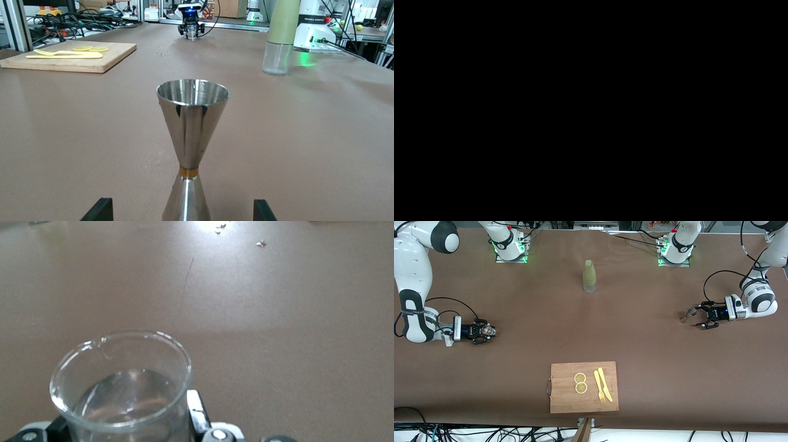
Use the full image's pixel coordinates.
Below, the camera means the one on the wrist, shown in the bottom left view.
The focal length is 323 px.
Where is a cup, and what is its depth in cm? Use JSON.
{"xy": [123, 411], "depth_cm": 14.7}
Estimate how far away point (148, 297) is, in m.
0.29
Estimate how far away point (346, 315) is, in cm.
22.9
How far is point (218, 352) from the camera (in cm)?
21.3
